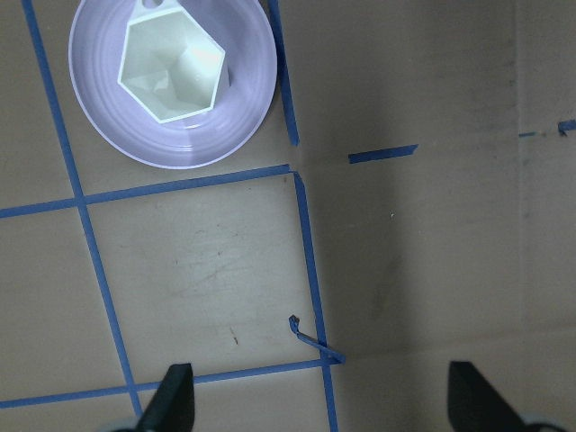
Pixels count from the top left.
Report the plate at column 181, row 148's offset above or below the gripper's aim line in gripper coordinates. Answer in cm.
Up by 9.9cm
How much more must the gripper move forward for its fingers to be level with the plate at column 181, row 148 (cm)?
Around 28.3cm
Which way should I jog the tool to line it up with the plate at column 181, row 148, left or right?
Left
